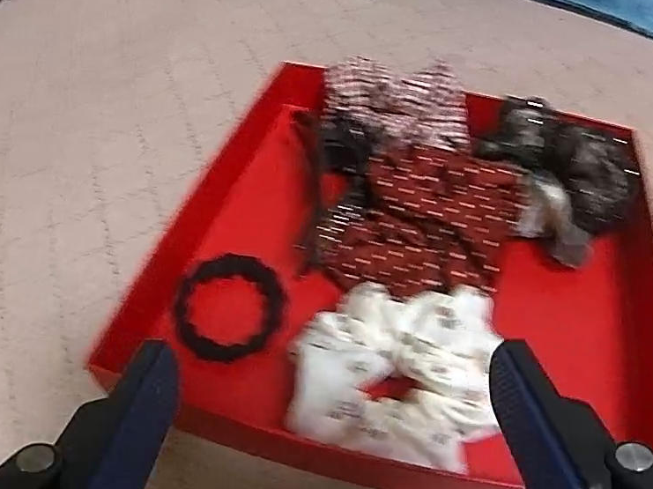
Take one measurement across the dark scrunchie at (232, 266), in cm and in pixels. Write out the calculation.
True size ≈ 5.4 cm
Edge pixels: (175, 329), (282, 287)
Size in the image = √((282 - 175)² + (329 - 287)²) = 115 px
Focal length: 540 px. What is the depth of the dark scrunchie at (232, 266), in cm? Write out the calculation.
Distance from the camera = focal length × true size / size in the image = 540 × 5.4 / 115 = 25.4 cm
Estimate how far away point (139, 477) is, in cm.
8.1
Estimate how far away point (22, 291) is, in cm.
25.7
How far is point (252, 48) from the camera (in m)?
0.434
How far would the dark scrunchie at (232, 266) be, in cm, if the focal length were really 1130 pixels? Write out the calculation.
Distance from the camera = focal length × true size / size in the image = 1130 × 5.4 / 115 = 53.1 cm
